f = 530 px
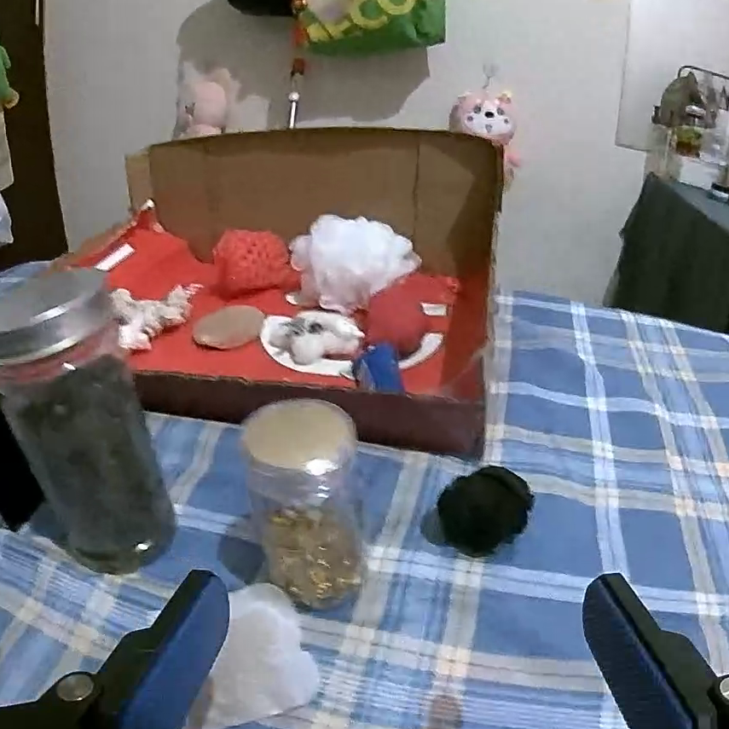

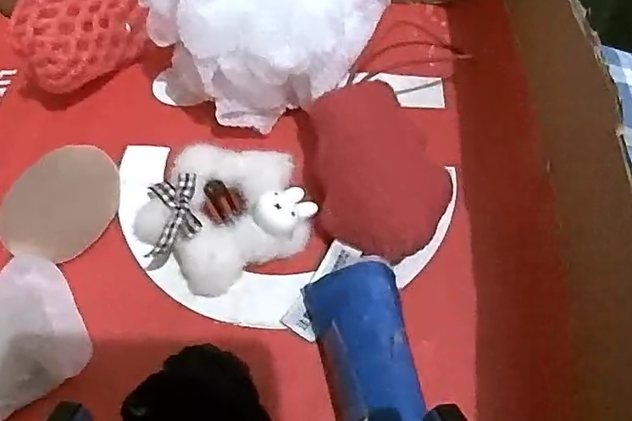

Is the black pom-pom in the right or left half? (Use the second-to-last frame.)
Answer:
Right
